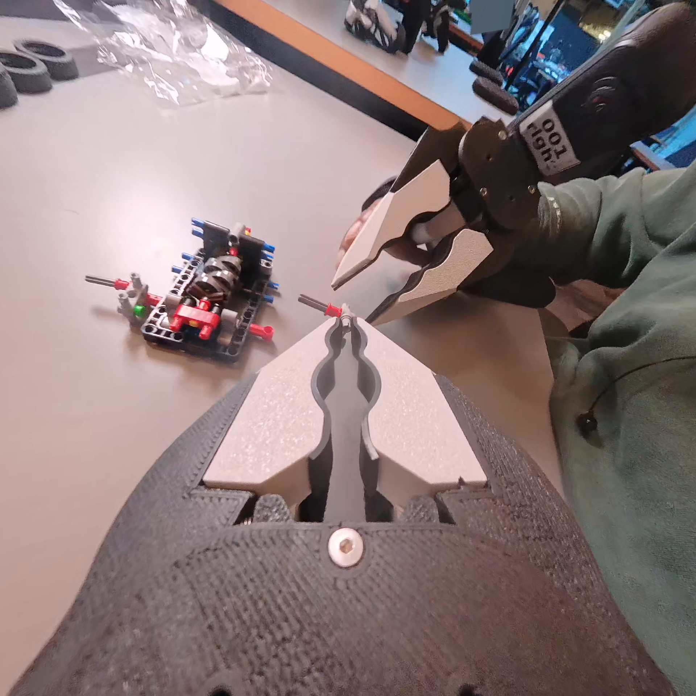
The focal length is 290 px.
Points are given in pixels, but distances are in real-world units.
How far is pixel (371, 415) from pixel (560, 335)?

38.6 centimeters

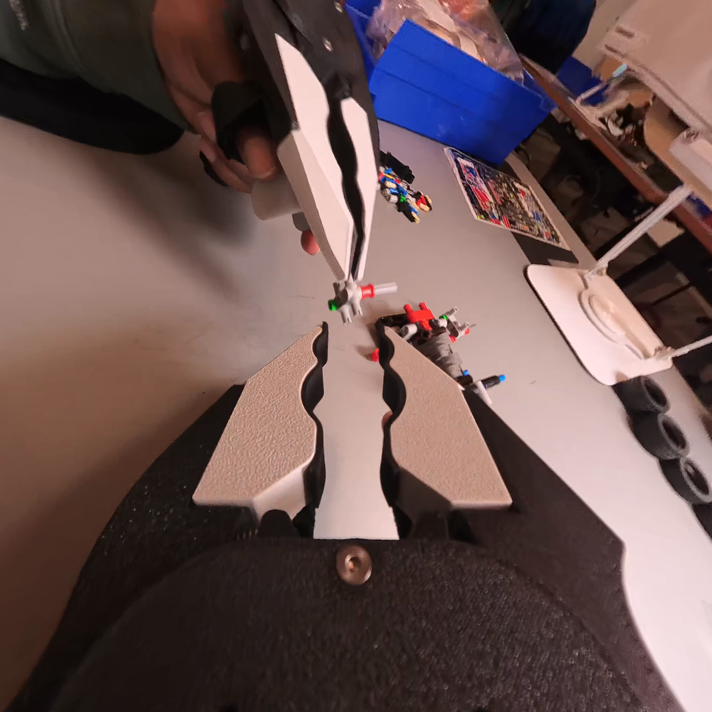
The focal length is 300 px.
How far is the blue bin at pixel (454, 92) from the table at pixel (223, 312)?

45.4 centimeters

